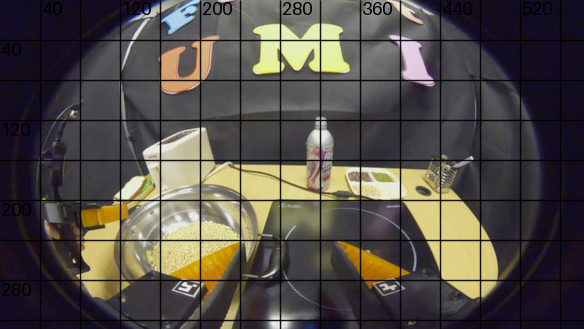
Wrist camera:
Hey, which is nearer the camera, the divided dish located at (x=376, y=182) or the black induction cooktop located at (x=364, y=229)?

black induction cooktop

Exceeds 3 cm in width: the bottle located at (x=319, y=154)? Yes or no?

Yes

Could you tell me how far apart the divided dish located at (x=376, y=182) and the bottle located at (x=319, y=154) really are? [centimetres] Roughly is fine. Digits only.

20

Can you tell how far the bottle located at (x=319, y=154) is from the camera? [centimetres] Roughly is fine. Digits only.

39

